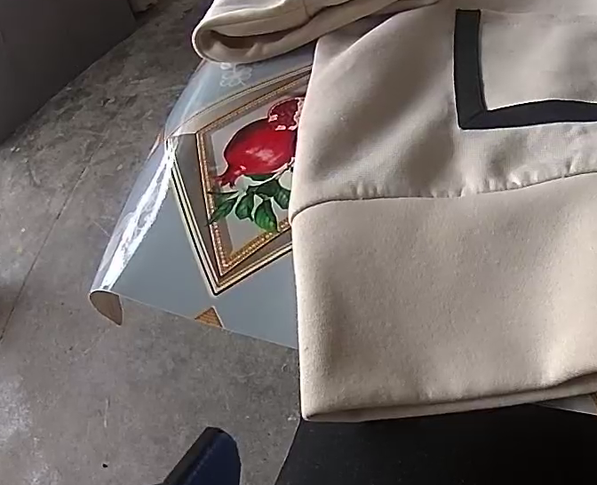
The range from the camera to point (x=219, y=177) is 30.2 cm.
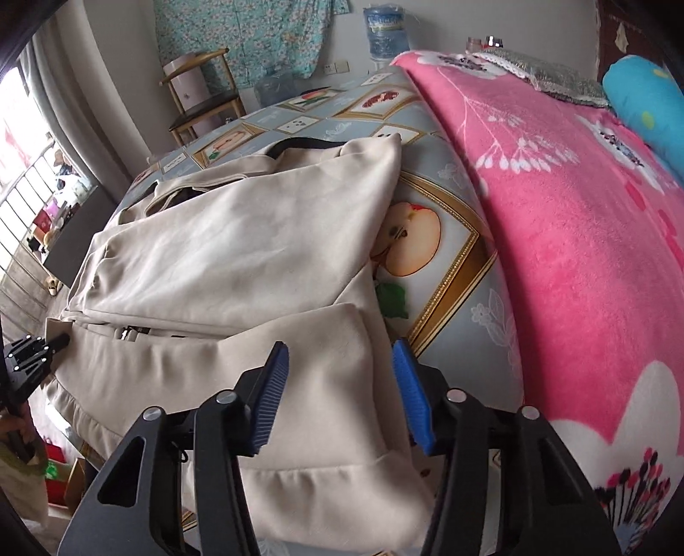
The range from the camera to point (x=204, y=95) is 130.8 cm.
